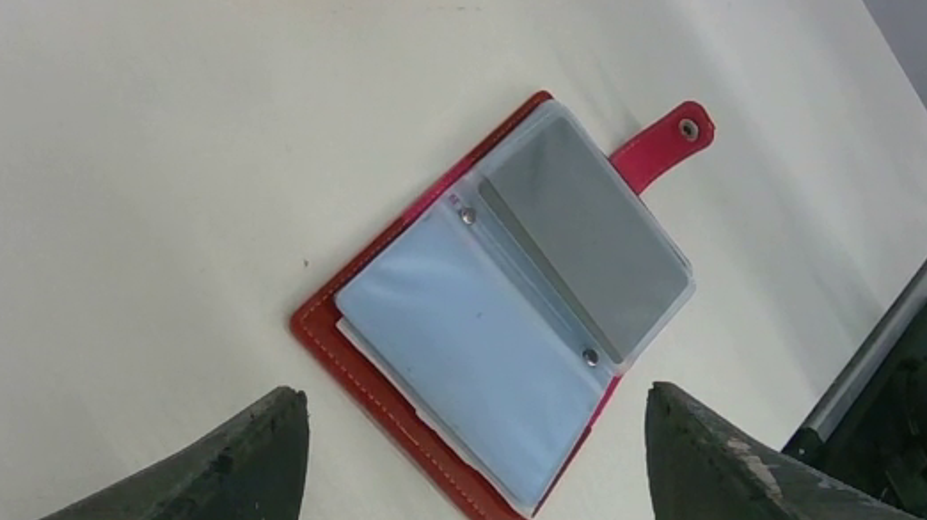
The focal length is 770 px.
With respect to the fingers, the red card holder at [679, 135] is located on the right.
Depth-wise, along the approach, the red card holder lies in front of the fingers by 179 millimetres.
